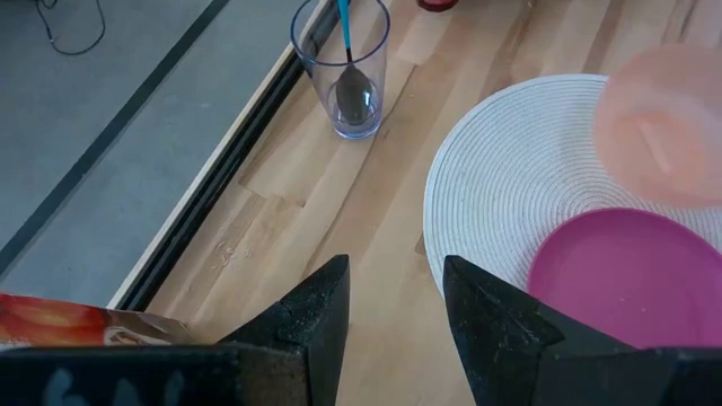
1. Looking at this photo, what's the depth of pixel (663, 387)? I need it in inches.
Approximately 1.4 inches.
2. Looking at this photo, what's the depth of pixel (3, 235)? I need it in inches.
Approximately 56.3 inches.
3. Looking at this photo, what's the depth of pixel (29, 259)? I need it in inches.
Approximately 54.5 inches.
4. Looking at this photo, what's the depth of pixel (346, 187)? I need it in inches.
Approximately 16.6 inches.
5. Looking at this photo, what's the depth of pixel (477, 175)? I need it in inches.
Approximately 16.2 inches.
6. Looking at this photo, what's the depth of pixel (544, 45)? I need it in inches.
Approximately 18.2 inches.
